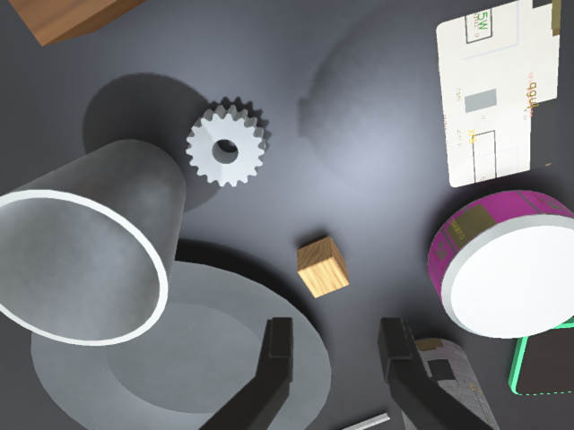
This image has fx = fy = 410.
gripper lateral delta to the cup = 12 cm left.
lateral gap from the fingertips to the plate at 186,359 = 9 cm left.
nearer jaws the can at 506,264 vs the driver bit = The can.
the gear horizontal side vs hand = Left.
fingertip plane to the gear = 10 cm.
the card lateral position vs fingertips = 8 cm right.
